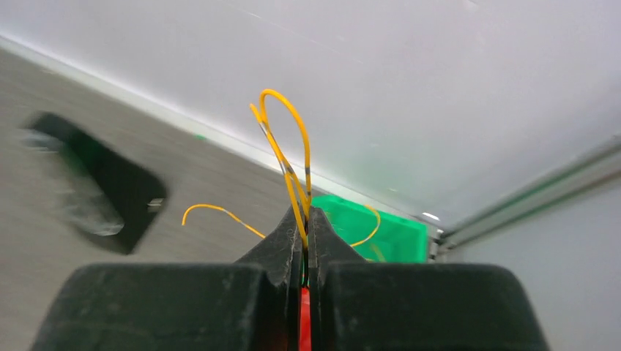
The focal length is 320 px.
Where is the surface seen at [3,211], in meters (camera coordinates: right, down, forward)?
(-0.409, 0.046, 0.415)

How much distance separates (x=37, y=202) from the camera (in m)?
0.429

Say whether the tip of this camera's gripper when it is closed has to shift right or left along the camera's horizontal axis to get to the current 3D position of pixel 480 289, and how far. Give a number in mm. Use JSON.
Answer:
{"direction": "right", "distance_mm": 21}

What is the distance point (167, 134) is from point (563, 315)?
1.853 feet

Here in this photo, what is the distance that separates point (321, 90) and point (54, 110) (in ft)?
1.417

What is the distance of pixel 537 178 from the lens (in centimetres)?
37.0

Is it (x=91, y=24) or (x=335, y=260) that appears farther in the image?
(x=91, y=24)

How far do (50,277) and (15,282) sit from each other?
0.119ft

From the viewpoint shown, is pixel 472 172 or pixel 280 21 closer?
pixel 280 21

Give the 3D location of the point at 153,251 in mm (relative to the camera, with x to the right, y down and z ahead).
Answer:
(-216, 102, 428)

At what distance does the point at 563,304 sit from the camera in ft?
1.029

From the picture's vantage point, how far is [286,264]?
7.9 centimetres

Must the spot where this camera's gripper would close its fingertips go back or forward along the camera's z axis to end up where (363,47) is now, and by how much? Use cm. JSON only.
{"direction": "forward", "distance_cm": 16.9}

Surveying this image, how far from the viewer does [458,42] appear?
0.913 feet

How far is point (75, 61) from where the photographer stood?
535mm

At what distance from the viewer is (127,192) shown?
1.196 ft

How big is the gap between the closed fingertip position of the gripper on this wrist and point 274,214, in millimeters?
345

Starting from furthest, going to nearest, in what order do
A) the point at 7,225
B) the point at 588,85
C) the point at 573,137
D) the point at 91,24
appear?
the point at 91,24 > the point at 7,225 > the point at 573,137 > the point at 588,85

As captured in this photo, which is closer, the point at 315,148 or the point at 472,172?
the point at 472,172

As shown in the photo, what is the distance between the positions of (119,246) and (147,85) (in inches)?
10.68

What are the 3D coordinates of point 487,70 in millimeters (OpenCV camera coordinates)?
(161, -98, 289)

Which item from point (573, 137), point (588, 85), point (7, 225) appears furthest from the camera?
point (7, 225)

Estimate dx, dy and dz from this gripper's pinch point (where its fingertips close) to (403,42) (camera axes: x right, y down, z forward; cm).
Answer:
(8.9, -14.4, 14.8)

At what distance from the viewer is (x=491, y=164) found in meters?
0.383

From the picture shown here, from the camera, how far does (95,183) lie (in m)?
0.315

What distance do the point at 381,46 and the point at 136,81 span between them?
0.420m

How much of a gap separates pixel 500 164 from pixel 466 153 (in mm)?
41
